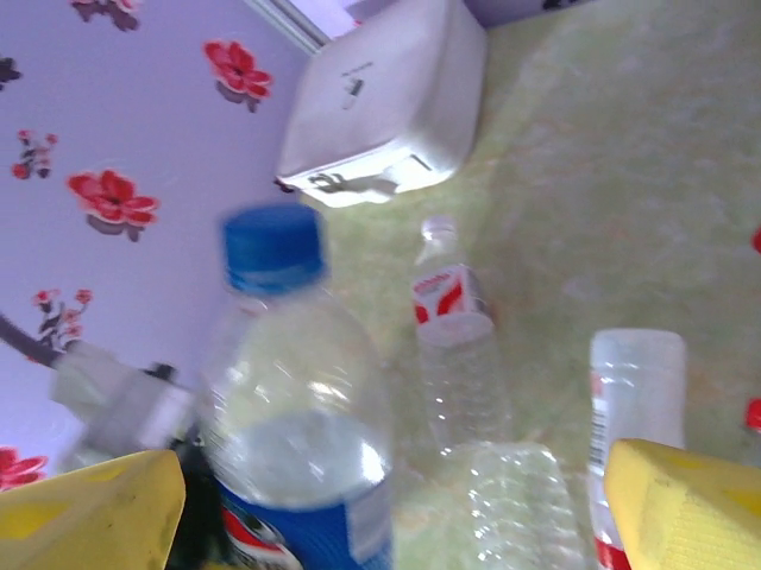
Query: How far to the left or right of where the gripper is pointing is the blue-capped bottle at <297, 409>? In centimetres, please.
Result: 3 centimetres to the left to line up with the blue-capped bottle at <297, 409>.
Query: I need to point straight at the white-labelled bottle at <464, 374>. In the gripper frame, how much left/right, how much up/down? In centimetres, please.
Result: The sideways and vertical offset from the gripper's axis to the white-labelled bottle at <464, 374> is 7 centimetres to the right and 18 centimetres down.
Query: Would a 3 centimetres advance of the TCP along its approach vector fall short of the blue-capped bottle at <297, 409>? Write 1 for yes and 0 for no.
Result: 1
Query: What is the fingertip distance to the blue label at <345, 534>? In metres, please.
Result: My estimate: 0.09 metres.
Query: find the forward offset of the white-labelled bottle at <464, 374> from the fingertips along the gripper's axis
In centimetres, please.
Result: The white-labelled bottle at <464, 374>: 28 centimetres.
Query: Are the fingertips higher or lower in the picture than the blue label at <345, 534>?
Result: The fingertips are higher in the picture.
